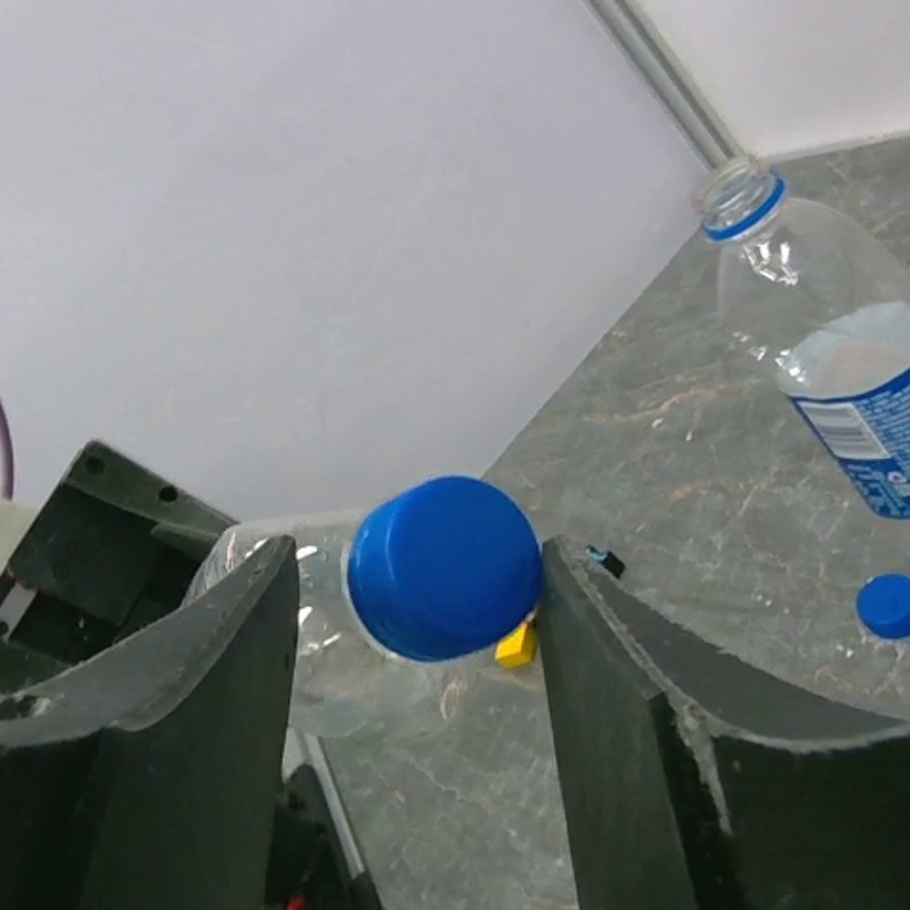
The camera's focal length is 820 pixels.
Reading the photo row by row from the bottom, which of the bottle located at x=829, y=327 or the blue cap located at x=444, y=564 would you reach first?
a. the blue cap
b. the bottle
Answer:
a
Suppose a radar at the camera lens pinged once. Would the echo off the bottle located at x=829, y=327 arrive before the echo off the blue cap located at x=444, y=564?
a. no
b. yes
Answer:
a
If you swept your eyes down from the top edge of the picture, which of the blue cap located at x=444, y=564 or the bottle located at x=829, y=327 would you come to first?
a. the blue cap
b. the bottle
Answer:
b
